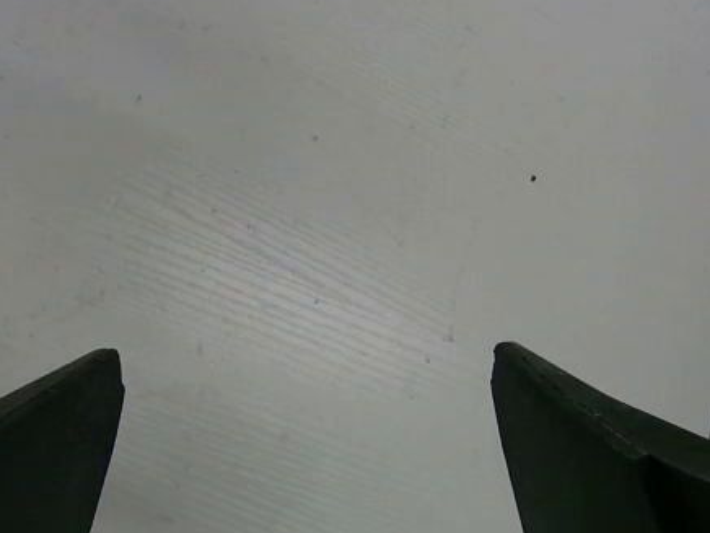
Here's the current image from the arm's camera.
the spot at pixel column 61, row 77 distance from lens (cm) = 29.1
the spot at pixel column 137, row 258 distance from viewpoint (cm) = 29.1
the spot at pixel column 137, row 258 → the spot at pixel column 279, row 385 length (cm) = 8.8
